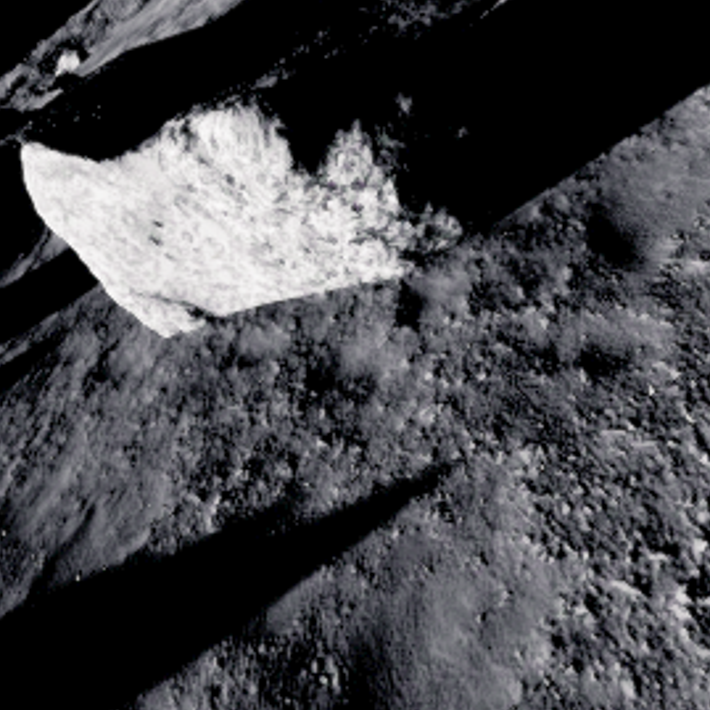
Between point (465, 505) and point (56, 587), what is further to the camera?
point (56, 587)

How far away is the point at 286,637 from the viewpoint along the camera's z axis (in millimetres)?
5711

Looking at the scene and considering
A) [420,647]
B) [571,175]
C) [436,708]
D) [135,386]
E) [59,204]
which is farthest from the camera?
[135,386]

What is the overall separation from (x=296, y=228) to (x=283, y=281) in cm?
109

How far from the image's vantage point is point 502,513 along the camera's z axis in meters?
5.35

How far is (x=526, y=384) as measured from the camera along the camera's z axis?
6.07 metres

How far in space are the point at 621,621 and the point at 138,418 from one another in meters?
6.19

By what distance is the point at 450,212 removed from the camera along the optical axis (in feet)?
25.3

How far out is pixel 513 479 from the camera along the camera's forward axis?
18.1 ft

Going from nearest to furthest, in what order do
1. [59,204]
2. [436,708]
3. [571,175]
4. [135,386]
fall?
[436,708] < [571,175] < [59,204] < [135,386]

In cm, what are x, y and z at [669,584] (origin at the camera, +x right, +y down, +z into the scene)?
(163, 118, 436)

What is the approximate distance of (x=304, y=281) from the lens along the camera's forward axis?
8912mm

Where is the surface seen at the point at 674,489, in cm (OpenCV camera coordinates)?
(181, 75, 473)

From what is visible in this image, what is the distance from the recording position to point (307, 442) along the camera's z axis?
7157 millimetres

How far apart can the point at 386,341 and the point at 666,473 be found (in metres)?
3.21

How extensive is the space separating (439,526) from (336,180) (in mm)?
3427

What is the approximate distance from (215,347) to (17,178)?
14.5 meters

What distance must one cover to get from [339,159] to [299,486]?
287cm

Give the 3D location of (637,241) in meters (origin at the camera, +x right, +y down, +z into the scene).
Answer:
(2.23, -0.90, 6.47)

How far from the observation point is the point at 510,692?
176 inches

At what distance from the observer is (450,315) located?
23.8ft

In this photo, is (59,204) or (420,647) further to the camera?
(59,204)

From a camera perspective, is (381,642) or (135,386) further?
(135,386)
